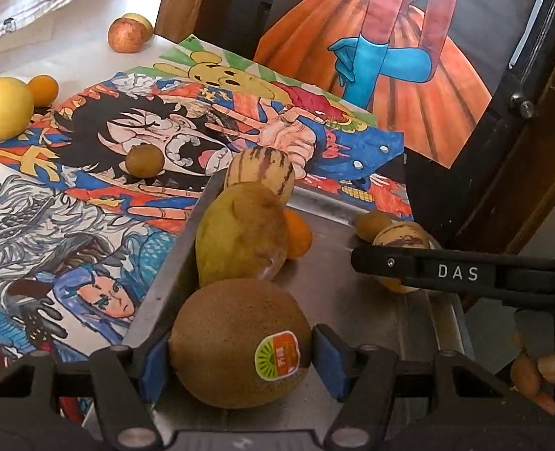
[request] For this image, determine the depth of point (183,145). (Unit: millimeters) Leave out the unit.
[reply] 312
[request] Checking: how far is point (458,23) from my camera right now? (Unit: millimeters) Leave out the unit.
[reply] 686
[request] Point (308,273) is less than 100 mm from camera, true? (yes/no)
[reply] No
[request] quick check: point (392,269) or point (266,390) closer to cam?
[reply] point (266,390)
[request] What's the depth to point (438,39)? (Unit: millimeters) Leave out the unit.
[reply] 717
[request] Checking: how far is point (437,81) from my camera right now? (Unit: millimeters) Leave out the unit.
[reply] 778
